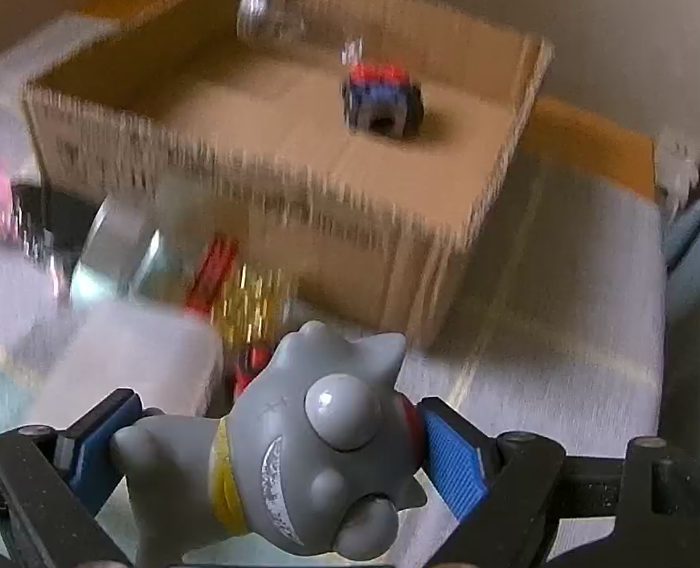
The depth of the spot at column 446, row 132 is 40.5 cm.
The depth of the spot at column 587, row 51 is 88.1 cm.
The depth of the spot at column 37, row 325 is 28.0 cm.
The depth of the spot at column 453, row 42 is 42.4 cm.
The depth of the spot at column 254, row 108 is 38.8 cm.
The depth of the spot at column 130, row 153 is 28.0 cm.
